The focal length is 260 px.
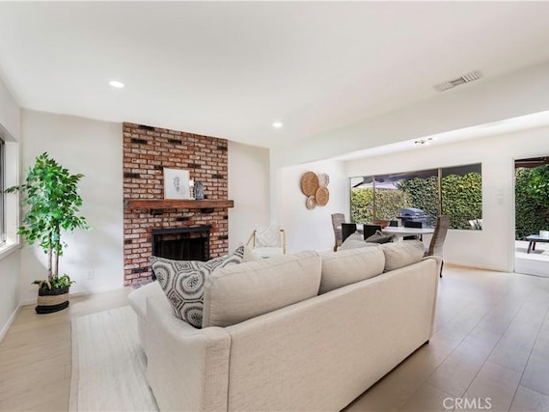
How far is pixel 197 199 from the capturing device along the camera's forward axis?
4310 mm

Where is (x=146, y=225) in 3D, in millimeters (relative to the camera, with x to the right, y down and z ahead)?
(-1989, 297, 3870)

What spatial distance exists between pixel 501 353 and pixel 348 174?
17.6 feet

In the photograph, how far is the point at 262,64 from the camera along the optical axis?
227cm

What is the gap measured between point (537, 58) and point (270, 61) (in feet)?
7.59

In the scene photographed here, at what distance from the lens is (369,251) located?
71.6 inches

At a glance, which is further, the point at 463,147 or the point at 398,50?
the point at 463,147

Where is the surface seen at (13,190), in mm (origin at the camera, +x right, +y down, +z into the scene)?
(-2859, -169, 2656)

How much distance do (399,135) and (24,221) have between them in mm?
4643

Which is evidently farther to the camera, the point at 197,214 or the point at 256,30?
the point at 197,214

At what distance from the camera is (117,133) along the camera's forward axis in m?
3.68

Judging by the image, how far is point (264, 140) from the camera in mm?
4821

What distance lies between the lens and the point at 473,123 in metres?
2.86

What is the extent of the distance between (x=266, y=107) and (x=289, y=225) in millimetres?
3144

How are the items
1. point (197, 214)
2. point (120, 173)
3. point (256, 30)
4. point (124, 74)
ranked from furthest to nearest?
point (197, 214)
point (120, 173)
point (124, 74)
point (256, 30)

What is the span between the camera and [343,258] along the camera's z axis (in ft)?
5.41

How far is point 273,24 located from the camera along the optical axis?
71.0 inches

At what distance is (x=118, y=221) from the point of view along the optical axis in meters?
3.68

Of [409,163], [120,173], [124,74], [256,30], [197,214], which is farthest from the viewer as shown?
[409,163]

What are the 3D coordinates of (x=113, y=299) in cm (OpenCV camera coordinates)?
(-209, 121, 321)

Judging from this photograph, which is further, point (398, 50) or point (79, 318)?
point (79, 318)

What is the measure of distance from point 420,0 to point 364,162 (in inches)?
207

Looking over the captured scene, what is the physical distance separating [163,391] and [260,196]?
167 inches
